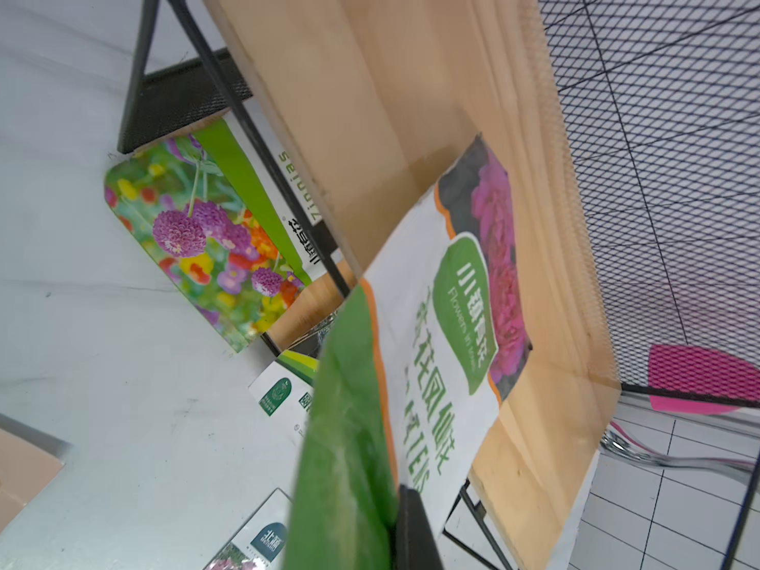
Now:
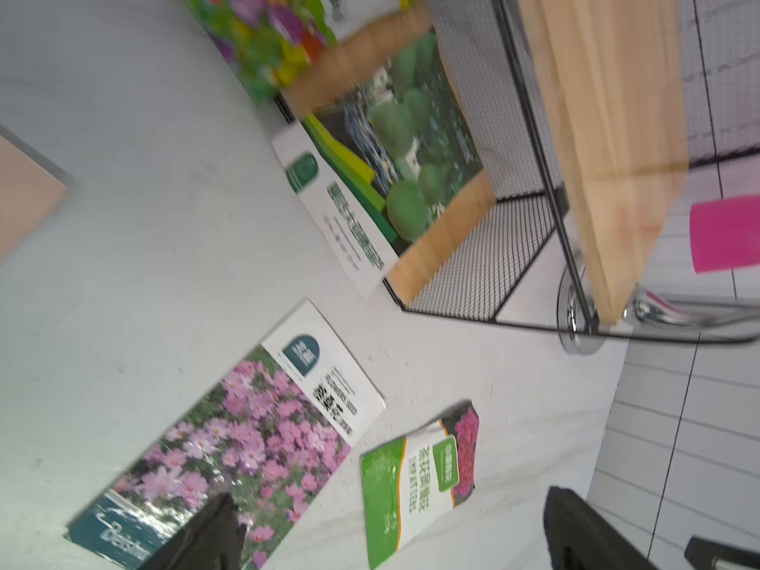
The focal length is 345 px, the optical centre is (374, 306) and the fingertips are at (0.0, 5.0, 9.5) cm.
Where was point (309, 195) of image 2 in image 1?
[281, 412]
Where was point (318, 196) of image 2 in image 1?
[290, 409]
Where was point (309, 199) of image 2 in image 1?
[281, 415]
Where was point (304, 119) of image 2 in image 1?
[281, 353]
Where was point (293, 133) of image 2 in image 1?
[270, 366]
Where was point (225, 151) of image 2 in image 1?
[208, 391]
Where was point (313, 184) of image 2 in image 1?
[286, 401]
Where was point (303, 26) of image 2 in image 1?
[281, 279]
